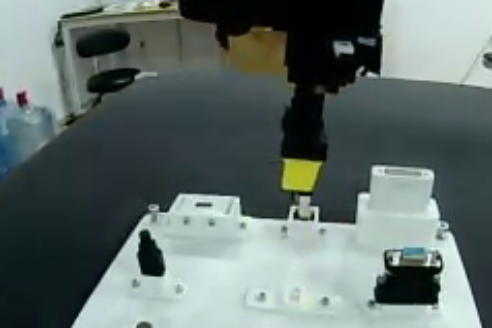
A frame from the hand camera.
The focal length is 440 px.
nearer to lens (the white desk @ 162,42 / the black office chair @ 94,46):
The black office chair.
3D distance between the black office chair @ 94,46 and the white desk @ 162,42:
0.939 m.
